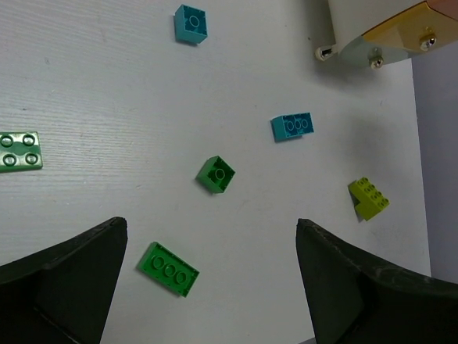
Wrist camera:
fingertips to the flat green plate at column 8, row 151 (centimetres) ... 21.0
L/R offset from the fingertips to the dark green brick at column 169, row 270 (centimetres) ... 5.0 to the left
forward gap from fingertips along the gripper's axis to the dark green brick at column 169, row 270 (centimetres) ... 6.1
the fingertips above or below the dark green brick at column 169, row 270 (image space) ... above
